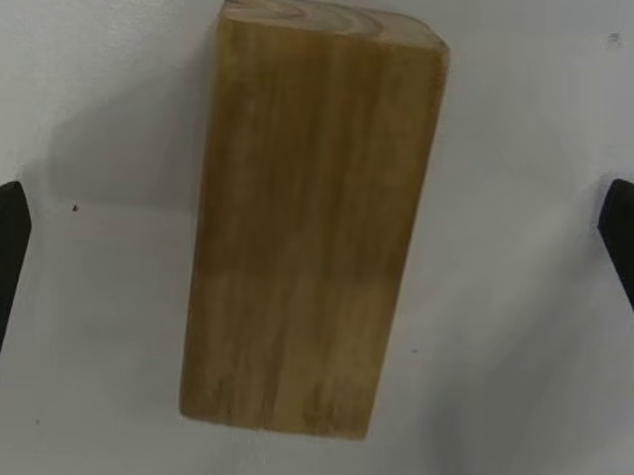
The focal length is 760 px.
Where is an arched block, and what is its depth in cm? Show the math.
Pixel: (312, 218)
Edges: (200, 203), (412, 233)
Span in the image = √((412 − 200)² + (233 − 203)²) = 214 px
True span ≈ 2.9 cm
Depth = focal length × true span ÷ span in the image = 760 × 2.9 ÷ 214 = 10.3 cm
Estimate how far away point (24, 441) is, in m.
0.154
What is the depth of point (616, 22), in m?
0.117
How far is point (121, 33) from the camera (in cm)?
12.0
